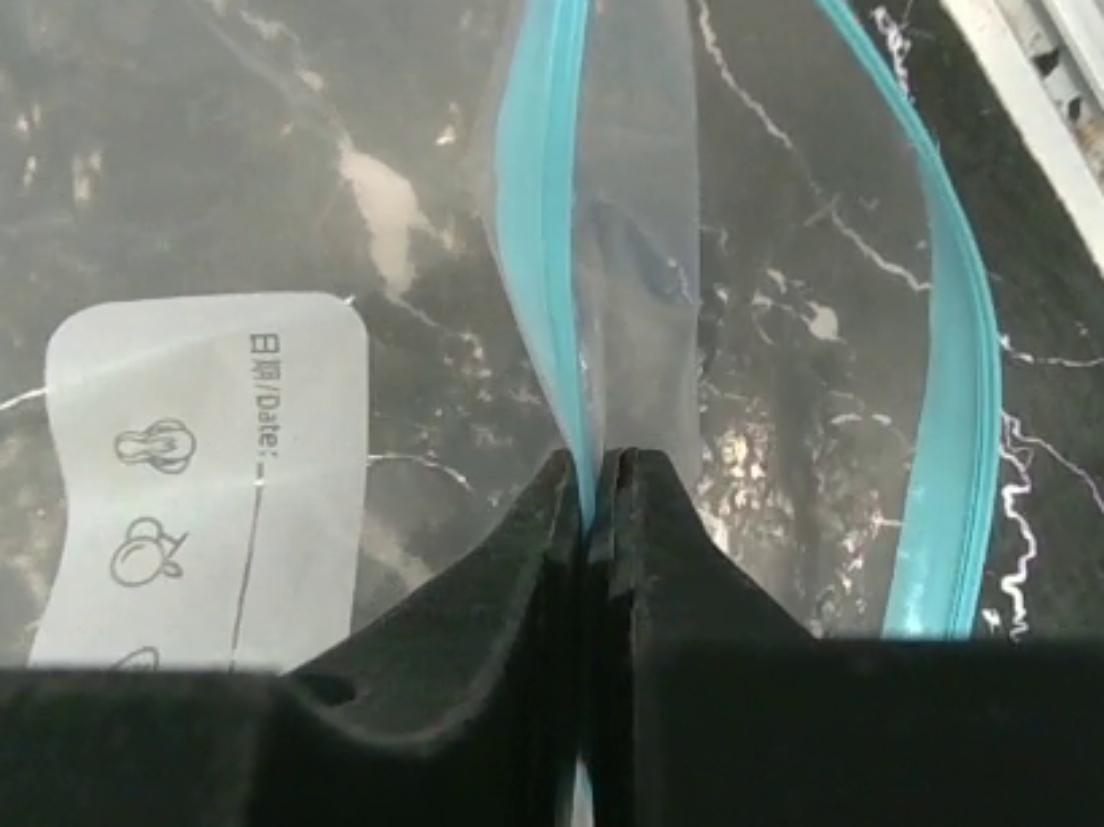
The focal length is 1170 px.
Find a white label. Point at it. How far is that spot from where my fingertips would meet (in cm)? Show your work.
Where the fingertips would meet: pixel (596, 473), depth ≈ 14.9 cm
White label: pixel (203, 386), depth ≈ 21.4 cm
Forward = object depth - fingertip depth = 21.4 - 14.9 = 6.5 cm
Right of the fingertips ≈ -7.6 cm
Down from the fingertips ≈ -0.8 cm
Distance = √(forward² + right² + down²) = √(6.5² + (-7.6)² + (-0.8)²) = 10.0 cm
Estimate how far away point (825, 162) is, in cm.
22.4
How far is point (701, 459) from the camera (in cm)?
22.6
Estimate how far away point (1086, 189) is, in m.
0.231
